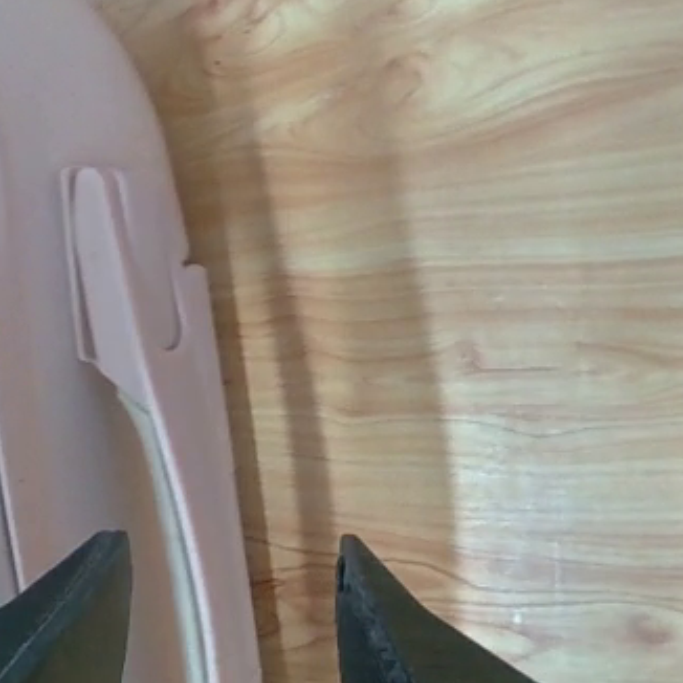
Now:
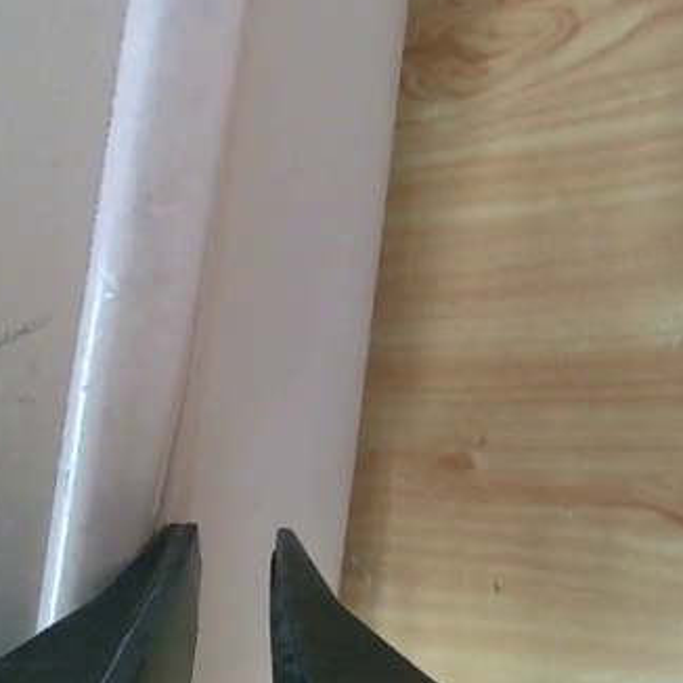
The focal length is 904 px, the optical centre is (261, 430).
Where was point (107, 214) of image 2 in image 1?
out of view
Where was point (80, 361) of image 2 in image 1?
out of view
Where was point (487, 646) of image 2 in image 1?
out of view
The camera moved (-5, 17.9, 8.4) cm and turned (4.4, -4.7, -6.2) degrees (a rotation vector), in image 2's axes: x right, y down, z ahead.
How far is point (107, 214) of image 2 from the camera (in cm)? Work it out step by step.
Same point in image 1: out of view, so can't triangulate
Estimated depth ≈ 12.5 cm
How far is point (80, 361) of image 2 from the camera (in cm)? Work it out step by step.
Same point in image 1: out of view, so can't triangulate
Estimated depth ≈ 12.6 cm
